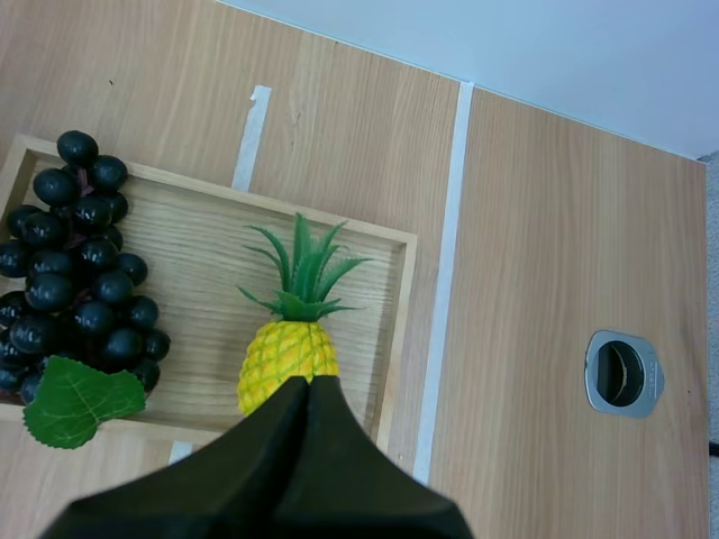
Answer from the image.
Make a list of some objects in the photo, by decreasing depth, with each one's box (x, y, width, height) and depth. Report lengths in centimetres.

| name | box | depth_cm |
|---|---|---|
| wooden tray | [0, 136, 417, 314] | 29.0 |
| yellow toy pineapple | [238, 213, 129, 202] | 24.0 |
| black grape bunch | [0, 130, 170, 274] | 23.0 |

